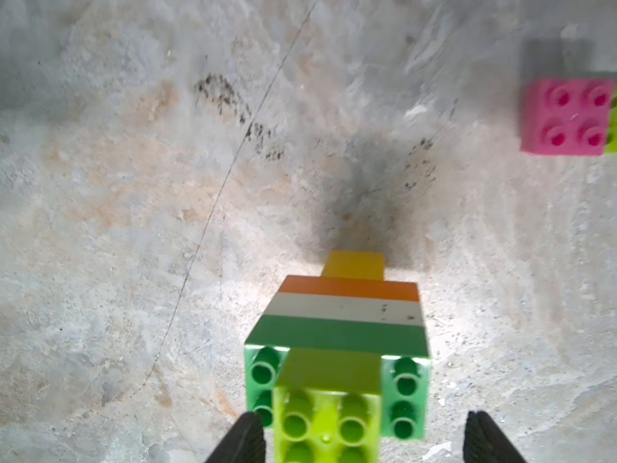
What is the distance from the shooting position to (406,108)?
0.192 meters

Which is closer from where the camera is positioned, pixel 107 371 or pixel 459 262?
pixel 459 262

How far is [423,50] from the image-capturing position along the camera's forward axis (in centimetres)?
18.3

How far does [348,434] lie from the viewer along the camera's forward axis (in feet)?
0.356

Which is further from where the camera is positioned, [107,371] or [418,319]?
[107,371]

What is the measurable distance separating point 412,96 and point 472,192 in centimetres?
5.9

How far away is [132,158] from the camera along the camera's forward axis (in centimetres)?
22.8

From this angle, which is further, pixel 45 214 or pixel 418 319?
pixel 45 214

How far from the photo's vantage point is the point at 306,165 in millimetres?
210

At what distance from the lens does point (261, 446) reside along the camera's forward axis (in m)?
0.100

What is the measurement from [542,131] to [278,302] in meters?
0.137

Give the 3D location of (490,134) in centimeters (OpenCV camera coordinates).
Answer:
(9.8, -4.9, 18.7)

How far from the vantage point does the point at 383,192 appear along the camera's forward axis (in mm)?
205

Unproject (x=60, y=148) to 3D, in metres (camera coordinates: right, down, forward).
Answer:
(-0.140, -0.045, 0.234)

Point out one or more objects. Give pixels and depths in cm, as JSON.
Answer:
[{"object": "lime brick", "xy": [328, 439], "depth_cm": 11.2}]

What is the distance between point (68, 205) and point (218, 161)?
97 mm

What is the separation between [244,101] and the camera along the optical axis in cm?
20.7

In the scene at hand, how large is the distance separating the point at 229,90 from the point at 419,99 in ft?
0.334
